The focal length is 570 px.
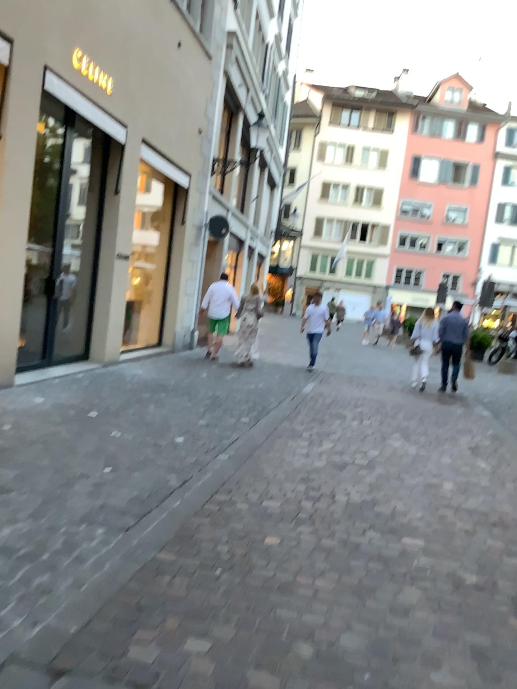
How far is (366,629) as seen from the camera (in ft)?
8.04

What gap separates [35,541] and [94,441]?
1440 mm

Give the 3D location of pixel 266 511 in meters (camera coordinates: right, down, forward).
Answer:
(0.06, 1.12, 3.68)

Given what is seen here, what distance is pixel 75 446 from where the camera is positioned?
4.19 metres

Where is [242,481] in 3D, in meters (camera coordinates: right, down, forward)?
(-0.11, 1.04, 4.10)

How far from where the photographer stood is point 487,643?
95.7 inches

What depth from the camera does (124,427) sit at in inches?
186

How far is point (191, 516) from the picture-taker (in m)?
3.46

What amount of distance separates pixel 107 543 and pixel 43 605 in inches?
24.2

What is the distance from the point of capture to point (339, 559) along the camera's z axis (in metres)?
3.11

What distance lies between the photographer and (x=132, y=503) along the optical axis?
353 centimetres

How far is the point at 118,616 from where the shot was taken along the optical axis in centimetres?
236

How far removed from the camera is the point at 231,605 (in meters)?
2.51

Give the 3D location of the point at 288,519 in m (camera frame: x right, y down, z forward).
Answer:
(0.19, 1.15, 3.60)

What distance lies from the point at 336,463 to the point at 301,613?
2241 millimetres
